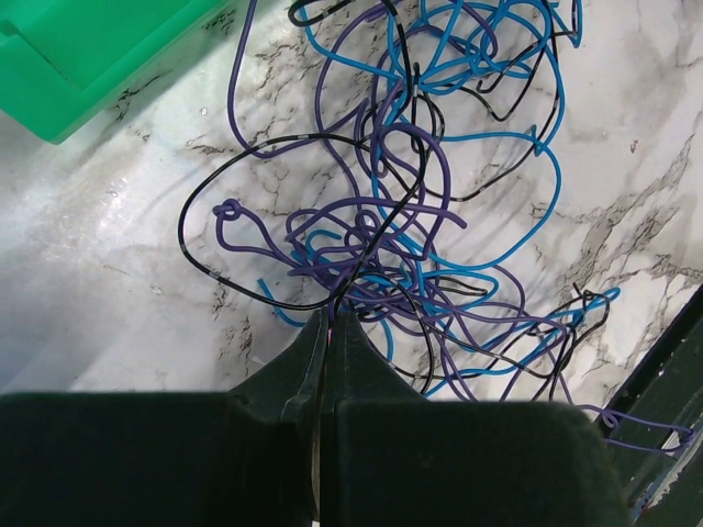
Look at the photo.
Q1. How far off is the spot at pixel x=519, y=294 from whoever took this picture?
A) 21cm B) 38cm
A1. A

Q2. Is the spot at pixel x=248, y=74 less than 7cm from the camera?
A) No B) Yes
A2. A

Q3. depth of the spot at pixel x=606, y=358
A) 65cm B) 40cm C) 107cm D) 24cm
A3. D

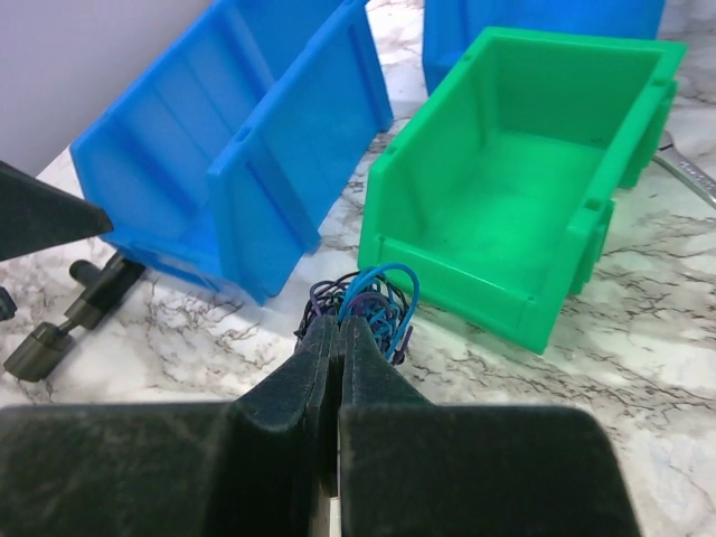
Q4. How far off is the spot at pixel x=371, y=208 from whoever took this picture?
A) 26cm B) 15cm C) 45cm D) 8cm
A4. A

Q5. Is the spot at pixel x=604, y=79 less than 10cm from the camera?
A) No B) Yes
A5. A

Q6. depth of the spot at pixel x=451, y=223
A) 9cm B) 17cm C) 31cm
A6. C

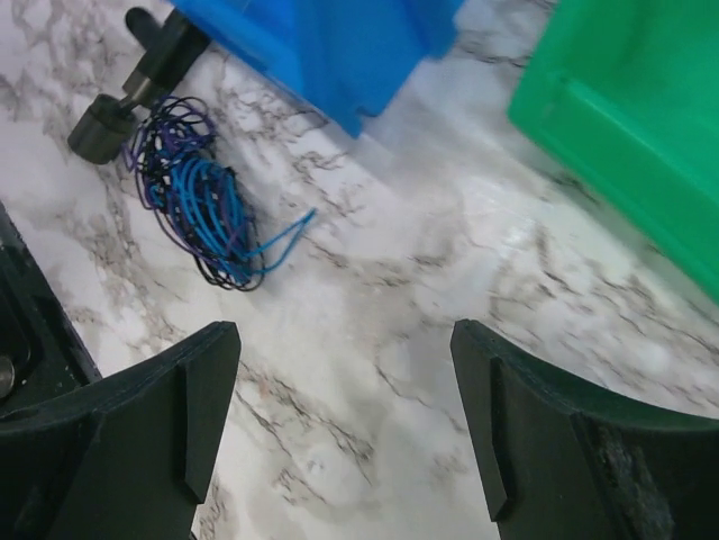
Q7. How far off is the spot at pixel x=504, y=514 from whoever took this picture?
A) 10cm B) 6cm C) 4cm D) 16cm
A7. A

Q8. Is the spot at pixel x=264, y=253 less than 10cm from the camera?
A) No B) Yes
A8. A

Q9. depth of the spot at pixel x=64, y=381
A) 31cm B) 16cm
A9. A

